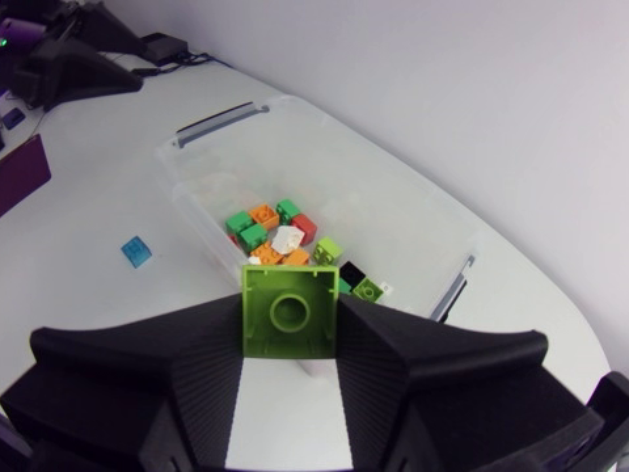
the surface at x=330, y=341 depth from viewpoint	3.9 inches
the surface at x=457, y=139 range from camera	18.8 inches
the lime-green duplo brick located at x=288, y=311 distance from viewpoint	4.1 inches
deeper object, the surface at x=417, y=126 vs the surface at x=262, y=316	the surface at x=417, y=126
farther from camera (the surface at x=97, y=93 vs the surface at x=188, y=255)	the surface at x=188, y=255
depth at the surface at x=96, y=248	14.1 inches
the lime-green duplo brick located at x=288, y=311 / the surface at x=188, y=255 distance	12.7 inches
